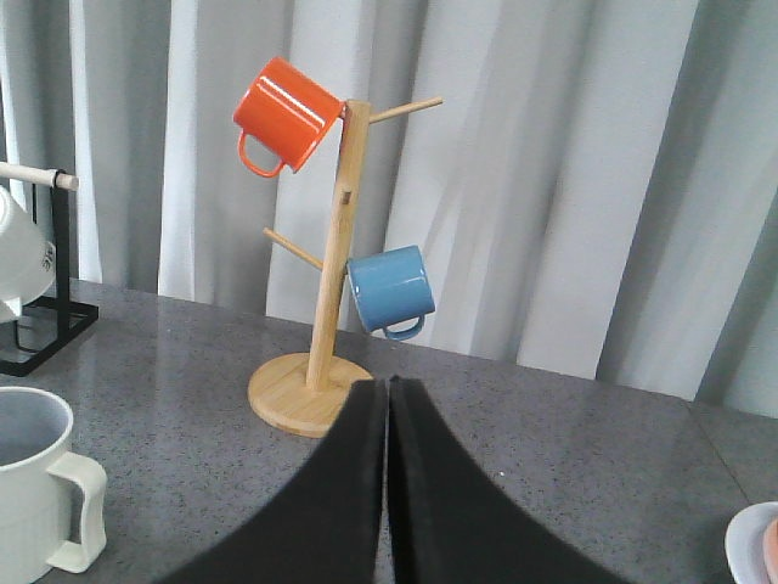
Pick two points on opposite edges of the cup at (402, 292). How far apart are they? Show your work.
Actual span ≈ 6.7 cm
Edge pixels: (357, 305), (428, 285)
Span in pixels = √((428 - 357)² + (305 - 285)²) = 74 px
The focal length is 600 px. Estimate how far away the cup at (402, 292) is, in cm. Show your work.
Depth = focal length × actual span / span in pixels = 600 × 6.7 / 74 = 54.3 cm
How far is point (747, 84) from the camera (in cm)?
59.2
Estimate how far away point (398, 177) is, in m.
0.675
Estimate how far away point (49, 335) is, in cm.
61.3
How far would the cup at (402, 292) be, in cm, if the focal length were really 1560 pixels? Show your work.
Depth = focal length × actual span / span in pixels = 1560 × 6.7 / 74 = 141.2 cm
